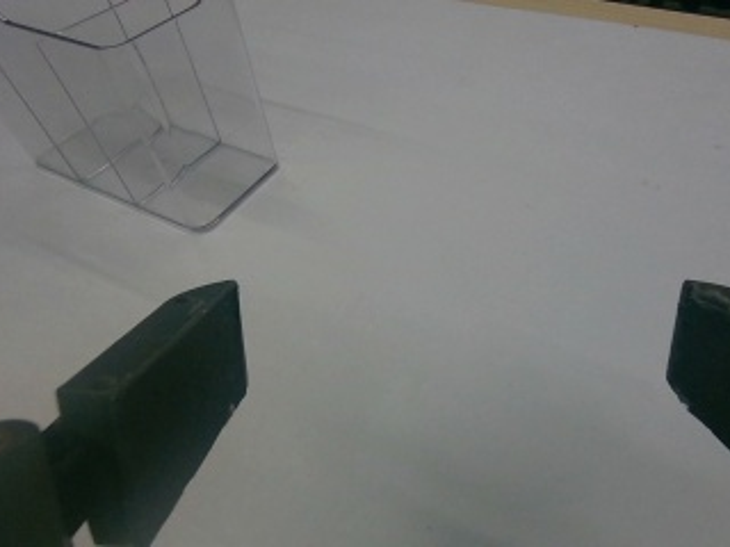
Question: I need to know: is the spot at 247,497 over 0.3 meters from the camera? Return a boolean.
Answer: False

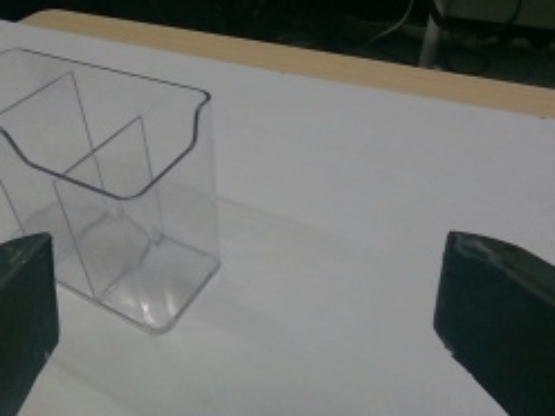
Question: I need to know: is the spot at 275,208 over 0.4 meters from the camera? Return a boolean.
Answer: False

